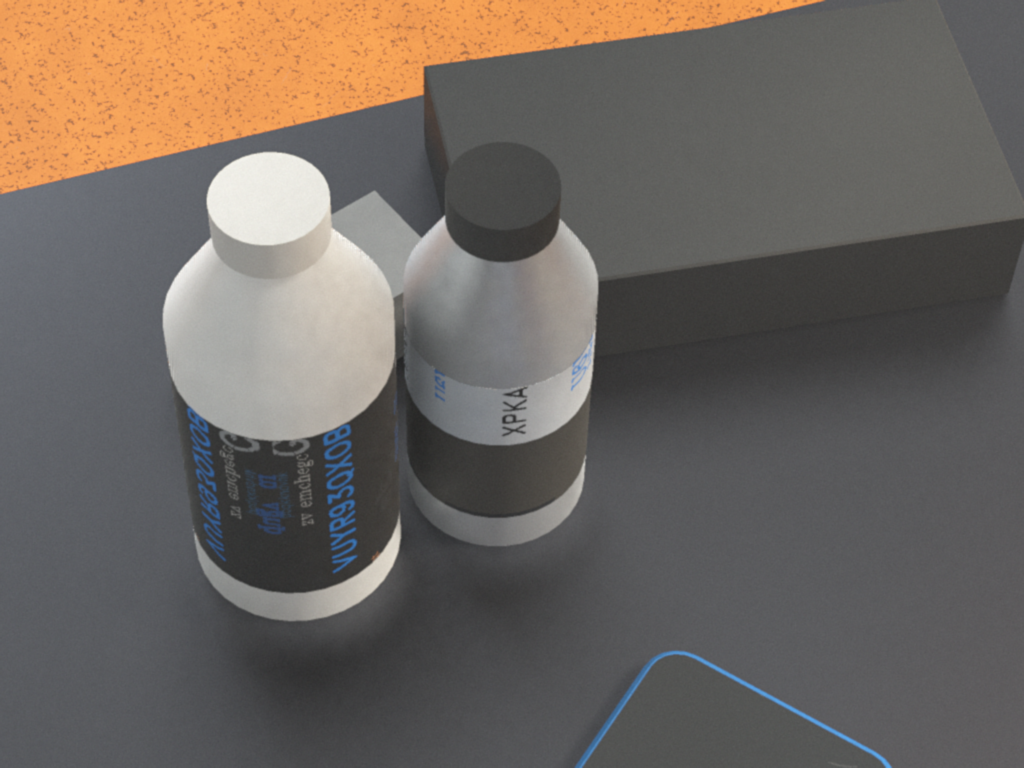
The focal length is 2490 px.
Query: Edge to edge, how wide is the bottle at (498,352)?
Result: 5.1 cm.
